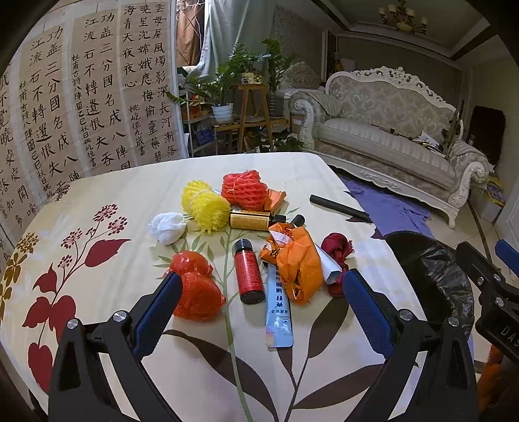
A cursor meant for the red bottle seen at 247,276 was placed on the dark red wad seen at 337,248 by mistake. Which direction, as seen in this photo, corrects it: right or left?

Left

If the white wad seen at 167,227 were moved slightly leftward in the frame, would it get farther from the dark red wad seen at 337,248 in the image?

Yes

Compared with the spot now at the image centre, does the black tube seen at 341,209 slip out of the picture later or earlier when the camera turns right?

Later

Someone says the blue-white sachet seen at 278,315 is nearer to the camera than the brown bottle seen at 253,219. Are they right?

Yes

